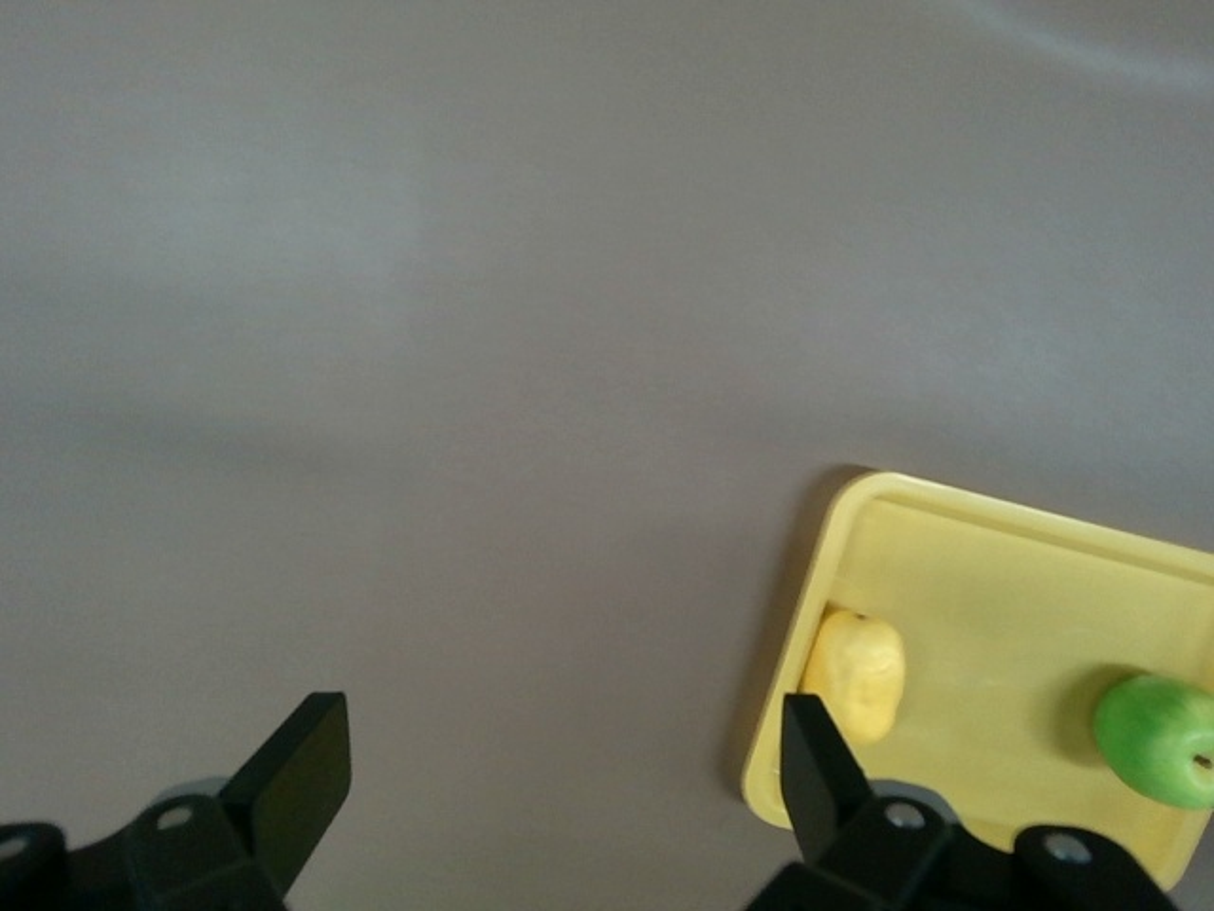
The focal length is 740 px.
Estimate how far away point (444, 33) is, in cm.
44.8
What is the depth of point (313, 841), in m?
0.135
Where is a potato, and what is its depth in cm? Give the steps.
Position in the image: (854, 672)
Opposite edges: (807, 662), (903, 692)
Apparent span = sqrt((903 - 807)**2 + (692 - 662)**2) = 101 px
Real span ~ 6.4 cm
Depth = focal length * real span / apparent span = 740 * 6.4 / 101 = 46.9 cm
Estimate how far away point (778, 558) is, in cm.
50.8
